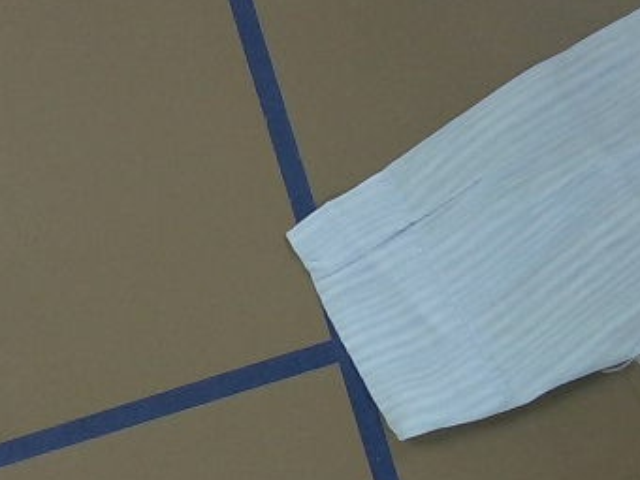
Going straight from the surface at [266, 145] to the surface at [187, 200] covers four centimetres.
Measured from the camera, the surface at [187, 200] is thirty-eight centimetres away.
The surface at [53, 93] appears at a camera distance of thirty-nine centimetres.
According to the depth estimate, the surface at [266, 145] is thirty-eight centimetres from the camera.
